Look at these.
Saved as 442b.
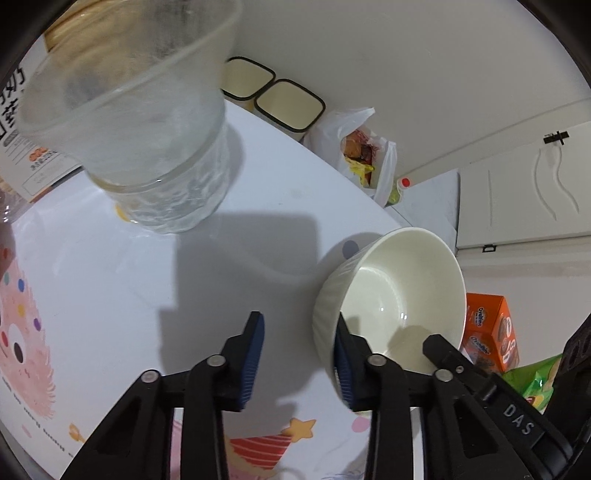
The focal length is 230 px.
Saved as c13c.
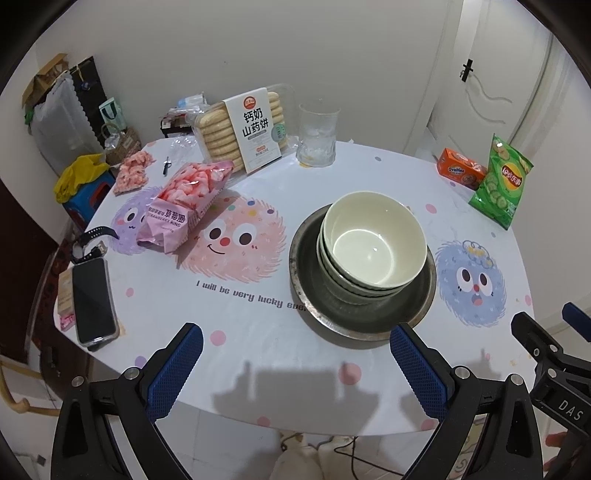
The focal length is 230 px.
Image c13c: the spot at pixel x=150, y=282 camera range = 29.4 cm.
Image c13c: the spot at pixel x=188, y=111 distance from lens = 76.6 cm.
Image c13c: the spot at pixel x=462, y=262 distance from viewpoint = 31.9 cm.
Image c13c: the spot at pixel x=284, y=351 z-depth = 25.7 cm.
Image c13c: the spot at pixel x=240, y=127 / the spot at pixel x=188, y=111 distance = 72.3 cm.
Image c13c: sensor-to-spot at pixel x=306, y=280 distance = 25.7 cm.
